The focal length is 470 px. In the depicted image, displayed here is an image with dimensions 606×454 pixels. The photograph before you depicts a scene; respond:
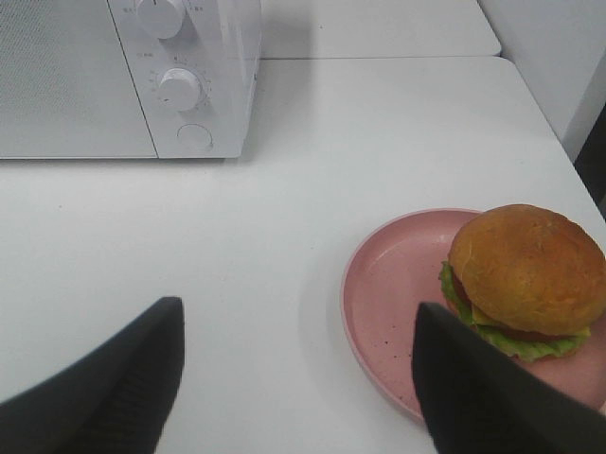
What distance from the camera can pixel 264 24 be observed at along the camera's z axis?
77.9 centimetres

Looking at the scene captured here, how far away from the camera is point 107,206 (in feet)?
1.620

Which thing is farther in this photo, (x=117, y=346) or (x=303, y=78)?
(x=303, y=78)

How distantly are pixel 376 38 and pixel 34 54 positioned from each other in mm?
484

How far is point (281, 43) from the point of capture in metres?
0.733

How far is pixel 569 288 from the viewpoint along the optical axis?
1.010ft

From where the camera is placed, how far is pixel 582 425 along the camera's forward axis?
2.74 inches

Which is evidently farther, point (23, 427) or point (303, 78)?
point (303, 78)

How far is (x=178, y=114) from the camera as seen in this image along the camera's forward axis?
19.02 inches

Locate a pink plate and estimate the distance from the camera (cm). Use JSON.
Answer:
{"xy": [388, 294], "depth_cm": 40.6}

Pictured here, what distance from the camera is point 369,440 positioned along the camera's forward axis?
32.6 centimetres

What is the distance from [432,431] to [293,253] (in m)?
0.338

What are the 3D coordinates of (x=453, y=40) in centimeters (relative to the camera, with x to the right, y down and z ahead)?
(22.8, -25.8, 72.6)

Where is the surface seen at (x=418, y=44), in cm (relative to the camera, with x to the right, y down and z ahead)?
(17.4, -25.0, 72.0)

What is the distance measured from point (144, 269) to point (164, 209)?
7.7cm

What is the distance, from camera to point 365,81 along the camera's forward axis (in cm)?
65.4

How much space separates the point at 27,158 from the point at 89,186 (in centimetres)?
8.2

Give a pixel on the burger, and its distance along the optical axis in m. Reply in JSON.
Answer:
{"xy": [525, 269], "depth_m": 0.315}

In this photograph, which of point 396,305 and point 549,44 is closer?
point 396,305
